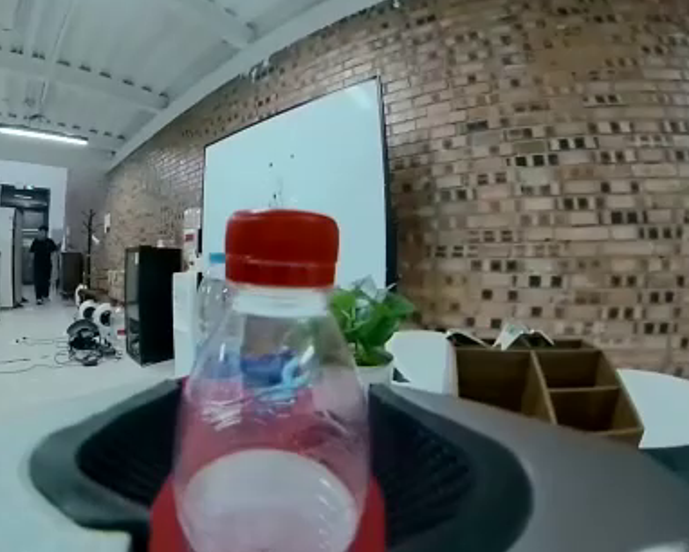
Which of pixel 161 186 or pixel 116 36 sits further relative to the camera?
pixel 161 186

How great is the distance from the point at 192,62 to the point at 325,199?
7.909ft

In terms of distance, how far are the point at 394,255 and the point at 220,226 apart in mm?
1044

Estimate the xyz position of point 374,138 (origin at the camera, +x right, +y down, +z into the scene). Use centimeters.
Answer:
(14.2, -56.1, 106.4)

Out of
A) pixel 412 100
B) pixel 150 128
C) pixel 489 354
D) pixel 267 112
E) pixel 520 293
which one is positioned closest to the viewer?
pixel 489 354

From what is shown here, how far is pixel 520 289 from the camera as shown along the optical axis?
1.141 meters

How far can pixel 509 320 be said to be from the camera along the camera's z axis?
1167 mm

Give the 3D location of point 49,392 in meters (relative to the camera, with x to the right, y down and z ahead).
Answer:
(-2.129, 0.982, 1.229)

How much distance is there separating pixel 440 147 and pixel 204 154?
1461 millimetres

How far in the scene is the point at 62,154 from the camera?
2575 millimetres

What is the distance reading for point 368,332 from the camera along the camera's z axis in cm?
35.6

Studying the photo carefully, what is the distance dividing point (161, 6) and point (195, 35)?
440 millimetres

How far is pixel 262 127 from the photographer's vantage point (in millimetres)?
1322

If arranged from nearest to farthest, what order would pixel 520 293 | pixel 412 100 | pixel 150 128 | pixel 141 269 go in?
pixel 520 293 → pixel 412 100 → pixel 141 269 → pixel 150 128

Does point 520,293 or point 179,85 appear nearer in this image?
point 520,293

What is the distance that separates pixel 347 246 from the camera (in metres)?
1.153

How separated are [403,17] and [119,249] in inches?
168.89

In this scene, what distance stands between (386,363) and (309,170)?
1.057 meters

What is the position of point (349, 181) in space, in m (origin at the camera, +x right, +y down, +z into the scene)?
(0.029, -0.399, 1.130)

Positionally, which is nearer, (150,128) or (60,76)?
(60,76)

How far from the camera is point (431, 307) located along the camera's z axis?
4.325 ft

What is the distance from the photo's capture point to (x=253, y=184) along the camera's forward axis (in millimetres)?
1371

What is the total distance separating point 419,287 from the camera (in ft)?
4.396
